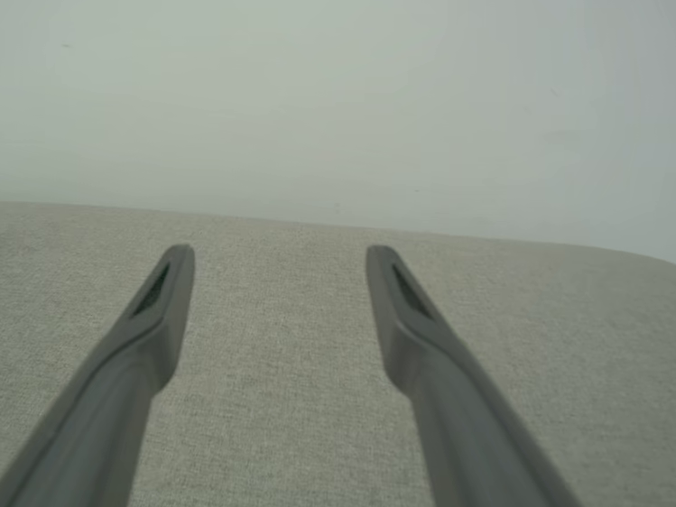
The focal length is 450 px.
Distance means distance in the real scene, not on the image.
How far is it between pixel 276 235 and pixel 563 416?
0.273m

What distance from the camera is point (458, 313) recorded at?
0.351 meters

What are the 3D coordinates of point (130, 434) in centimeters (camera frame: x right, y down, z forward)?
(-3.3, 2.9, 6.8)

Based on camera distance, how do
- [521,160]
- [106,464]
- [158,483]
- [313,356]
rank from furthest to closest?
[521,160], [313,356], [158,483], [106,464]

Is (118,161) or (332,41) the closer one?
(332,41)

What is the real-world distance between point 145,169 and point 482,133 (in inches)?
18.17

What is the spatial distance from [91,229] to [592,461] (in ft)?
1.427

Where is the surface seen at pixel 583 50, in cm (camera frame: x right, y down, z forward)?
(27.9, -23.2, 52.9)

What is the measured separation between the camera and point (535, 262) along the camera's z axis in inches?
17.25

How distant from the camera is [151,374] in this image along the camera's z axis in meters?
0.078

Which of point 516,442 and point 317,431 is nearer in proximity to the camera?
point 516,442

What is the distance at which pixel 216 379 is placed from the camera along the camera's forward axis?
0.883 feet

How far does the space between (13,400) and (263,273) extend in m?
0.198

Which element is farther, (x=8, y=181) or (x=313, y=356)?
(x=8, y=181)

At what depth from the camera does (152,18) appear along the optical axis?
1.661 feet

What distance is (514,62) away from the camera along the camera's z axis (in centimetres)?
53.5

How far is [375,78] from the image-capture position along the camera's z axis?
21.41 inches

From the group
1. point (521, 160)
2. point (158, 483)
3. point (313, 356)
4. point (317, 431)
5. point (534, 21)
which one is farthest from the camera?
point (521, 160)

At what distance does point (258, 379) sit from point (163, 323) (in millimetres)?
203

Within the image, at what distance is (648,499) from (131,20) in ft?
2.115

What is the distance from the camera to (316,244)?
1.403 feet

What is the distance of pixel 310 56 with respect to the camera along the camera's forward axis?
530mm

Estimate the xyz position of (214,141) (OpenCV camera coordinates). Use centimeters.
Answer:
(-17.0, -15.5, 58.5)
